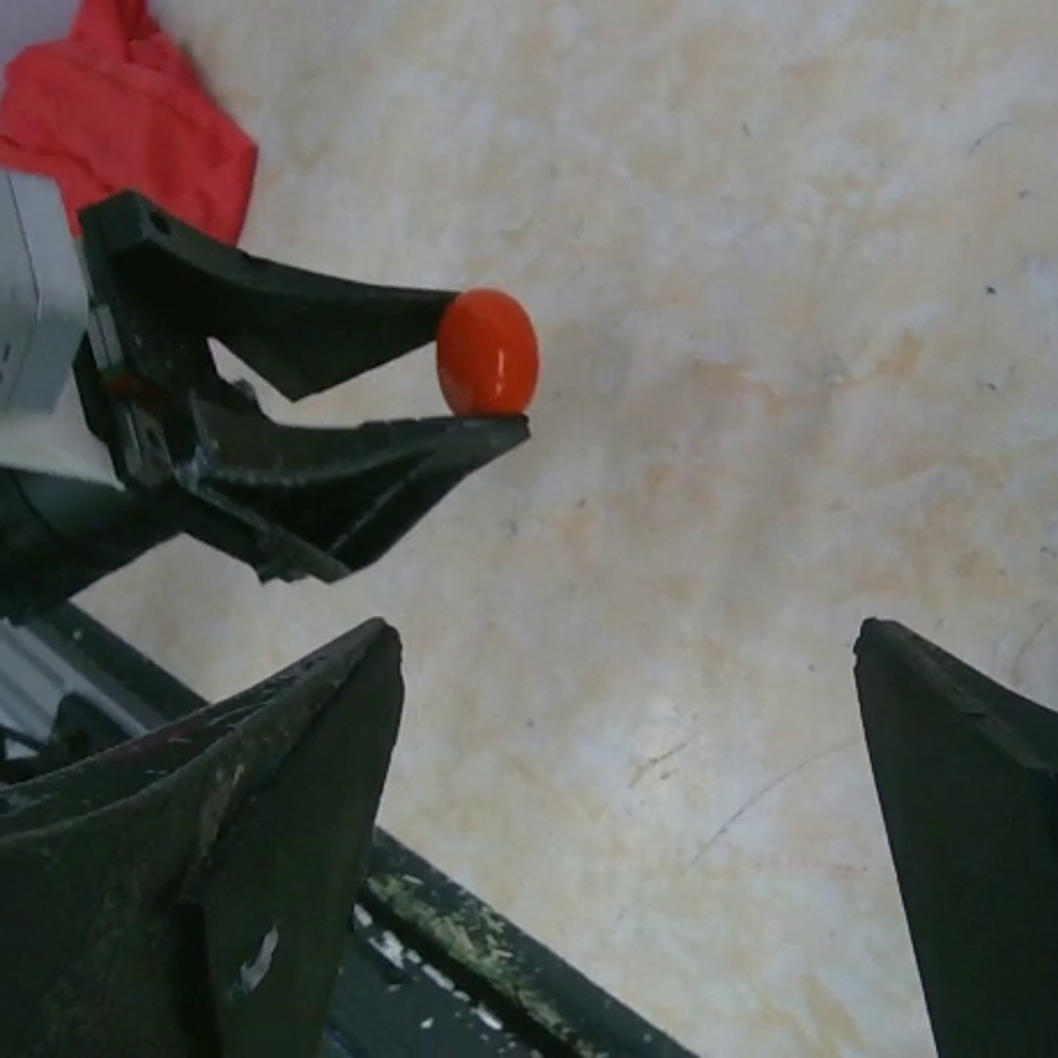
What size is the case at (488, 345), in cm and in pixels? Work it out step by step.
Actual span ≈ 4.3 cm
Endpoints: (488, 290), (488, 415)
Span in the image = 415 − 290 = 125 px
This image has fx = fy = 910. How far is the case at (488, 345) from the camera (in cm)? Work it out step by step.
Distance = focal length × actual span / span in the image = 910 × 4.3 / 125 = 31.3 cm
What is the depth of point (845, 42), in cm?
36.0
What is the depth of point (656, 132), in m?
0.41
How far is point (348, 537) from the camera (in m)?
0.29
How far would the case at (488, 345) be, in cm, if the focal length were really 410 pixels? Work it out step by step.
Distance = focal length × actual span / span in the image = 410 × 4.3 / 125 = 14.1 cm
